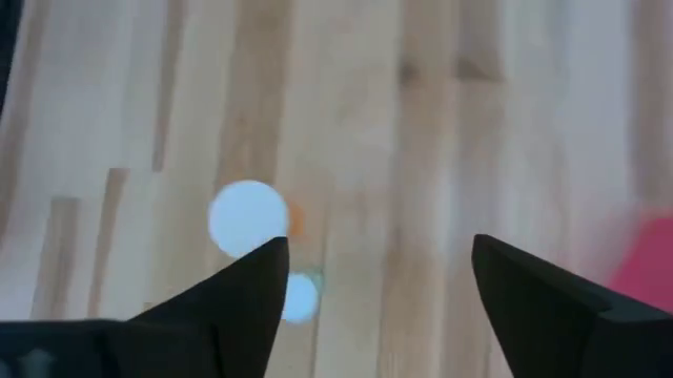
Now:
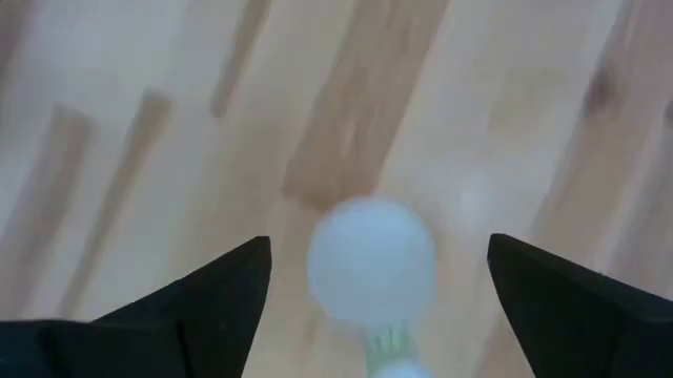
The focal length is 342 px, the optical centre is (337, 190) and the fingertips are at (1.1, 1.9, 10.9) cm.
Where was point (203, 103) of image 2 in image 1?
[147, 166]
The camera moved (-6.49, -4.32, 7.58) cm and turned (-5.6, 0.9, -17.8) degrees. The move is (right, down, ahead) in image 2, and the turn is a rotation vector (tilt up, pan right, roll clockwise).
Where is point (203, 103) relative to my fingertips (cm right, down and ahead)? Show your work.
In image 1: (147, 166)
Lens distortion: small
With the camera's turn undone = (147, 166) rotated by (5.6, -0.9, 17.8) degrees = (158, 72)
Parallax in x = 158 - 203 = -45 px
Pixels from centre = 158 - 337 = -179 px
Depth = (focal length × move right - pixels from centre × move ahead) / parallax = (342 × (-6.49) - (-179) × 7.58) / (-45) = (-2219.58 - (-1356.82)) / (-45) = -862.76 / (-45) = 19.2 cm
Right of the camera = (x - centre x) × depth / focal length = (203 - 337) × 19.2 / 342 = -7.5 cm
Down from the camera = (y - centre y) × depth / focal length = (103 - 190) × 19.2 / 342 = -4.9 cm
From the fingertips = (right, down, depth) - fingertips = (-7.5, -4.9, 19.2) - (1.1, 1.9, 10.9) = (-8.6, -6.8, 8.3) cm
Between the fingers? no
